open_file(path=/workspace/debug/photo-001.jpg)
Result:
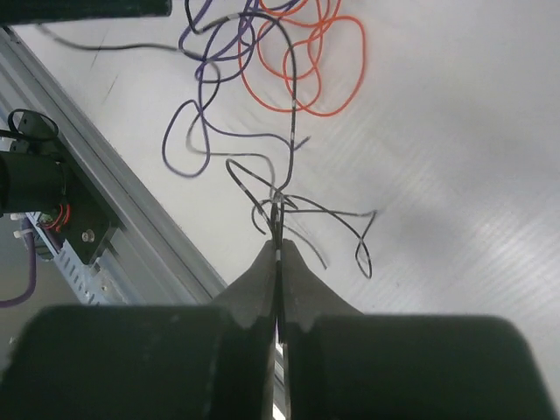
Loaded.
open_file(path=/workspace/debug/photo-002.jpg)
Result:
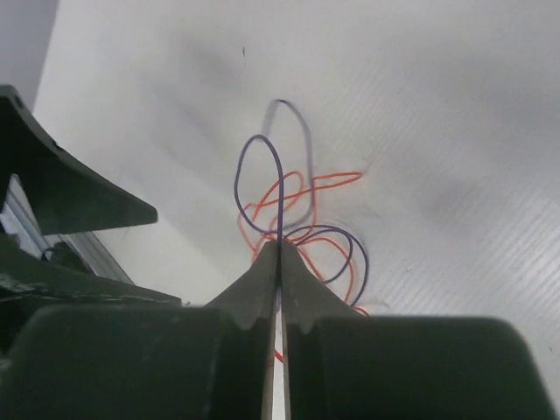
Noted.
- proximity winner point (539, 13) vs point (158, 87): point (539, 13)
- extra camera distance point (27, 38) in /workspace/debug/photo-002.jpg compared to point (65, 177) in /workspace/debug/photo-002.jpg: 25.1 cm
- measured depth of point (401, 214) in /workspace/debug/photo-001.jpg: 22.9 cm
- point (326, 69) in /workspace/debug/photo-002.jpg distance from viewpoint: 24.8 cm
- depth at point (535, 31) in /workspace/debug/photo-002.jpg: 18.8 cm
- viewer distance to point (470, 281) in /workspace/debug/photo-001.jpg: 21.1 cm
